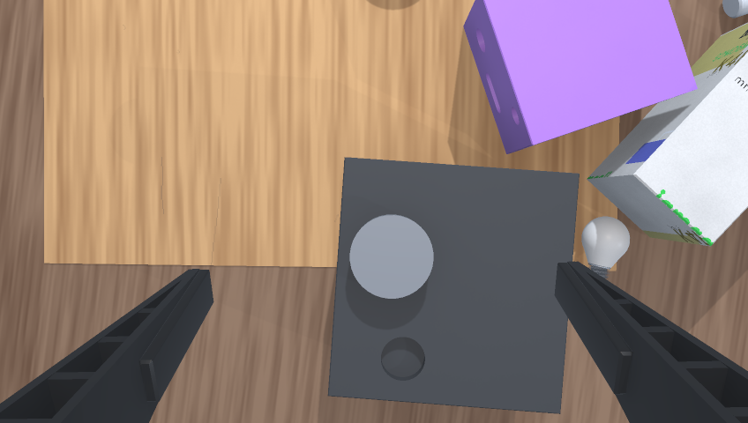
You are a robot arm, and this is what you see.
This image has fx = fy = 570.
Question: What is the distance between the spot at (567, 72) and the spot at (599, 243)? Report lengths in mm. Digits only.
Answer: 93

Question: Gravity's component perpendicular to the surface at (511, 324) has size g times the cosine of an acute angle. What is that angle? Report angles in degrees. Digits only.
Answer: 0

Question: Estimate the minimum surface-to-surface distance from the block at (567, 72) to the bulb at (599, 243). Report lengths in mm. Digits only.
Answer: 48

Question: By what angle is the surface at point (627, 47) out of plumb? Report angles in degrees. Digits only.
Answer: 90

